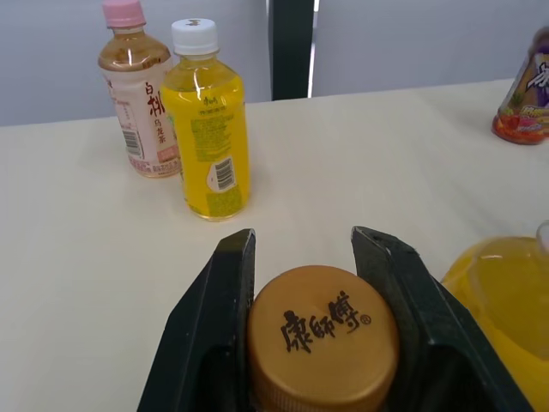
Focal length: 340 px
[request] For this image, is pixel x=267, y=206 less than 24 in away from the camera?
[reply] yes
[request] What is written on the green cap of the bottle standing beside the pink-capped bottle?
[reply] The cap of the bottle beside the pink-capped one is white, not green.
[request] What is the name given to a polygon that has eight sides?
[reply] A polygon with eight sides is called an octagon.
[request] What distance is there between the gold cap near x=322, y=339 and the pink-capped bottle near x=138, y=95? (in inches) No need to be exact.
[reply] 11
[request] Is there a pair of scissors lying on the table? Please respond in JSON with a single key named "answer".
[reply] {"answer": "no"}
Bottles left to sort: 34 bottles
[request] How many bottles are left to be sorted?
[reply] 34 bottles
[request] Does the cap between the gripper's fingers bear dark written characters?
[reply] Yes, dark characters are written on the cap between the gripper's fingers.
